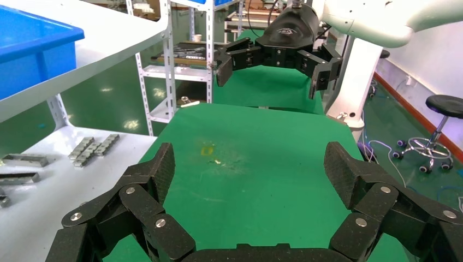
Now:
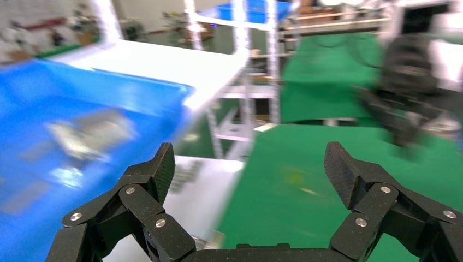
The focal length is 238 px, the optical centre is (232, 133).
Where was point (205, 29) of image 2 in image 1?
[152, 10]
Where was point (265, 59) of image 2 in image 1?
[205, 44]
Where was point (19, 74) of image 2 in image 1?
out of view
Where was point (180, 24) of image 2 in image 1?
out of view
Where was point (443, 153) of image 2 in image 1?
[339, 134]
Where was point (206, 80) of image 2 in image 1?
[116, 40]
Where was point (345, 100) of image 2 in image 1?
[275, 90]
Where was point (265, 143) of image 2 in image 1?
[185, 118]
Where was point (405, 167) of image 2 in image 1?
[307, 145]
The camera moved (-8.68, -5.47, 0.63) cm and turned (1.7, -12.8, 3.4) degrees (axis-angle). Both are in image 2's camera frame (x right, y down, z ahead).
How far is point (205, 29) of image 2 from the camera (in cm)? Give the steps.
Same point in image 1: (152, 10)
Lens distortion: small
With the camera's turn undone = (152, 10) rotated by (-1.7, 12.8, -3.4) degrees = (202, 28)
Parallax in x = 202 - 205 = -3 px, too small to triangulate
Depth: about 559.9 cm
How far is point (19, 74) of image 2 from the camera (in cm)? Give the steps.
Same point in image 1: out of view, so can't triangulate
Depth: about 44.2 cm
